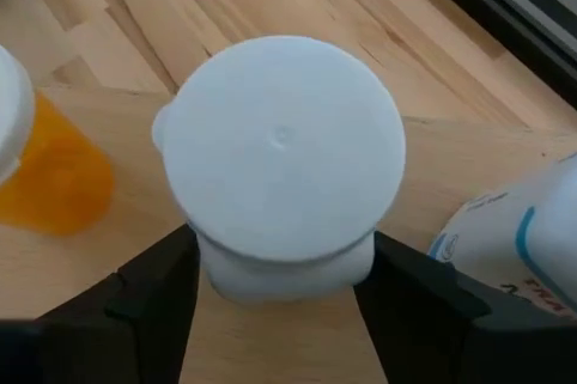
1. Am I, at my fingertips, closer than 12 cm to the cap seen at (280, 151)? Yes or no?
Yes
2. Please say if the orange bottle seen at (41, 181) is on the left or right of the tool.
left
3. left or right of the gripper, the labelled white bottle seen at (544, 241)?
right
